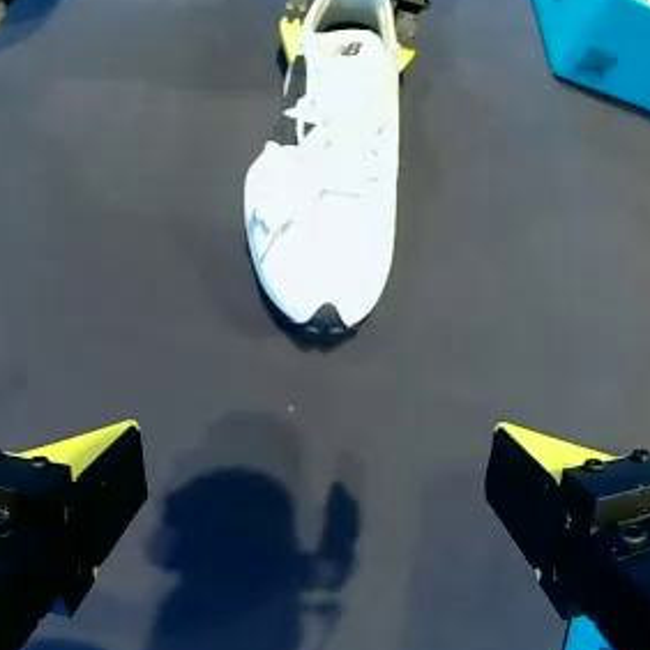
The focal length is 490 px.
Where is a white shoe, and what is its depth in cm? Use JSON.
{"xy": [323, 178], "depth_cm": 30.3}
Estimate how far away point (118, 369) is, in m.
0.314
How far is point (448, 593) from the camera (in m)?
0.278
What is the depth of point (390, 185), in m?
0.325
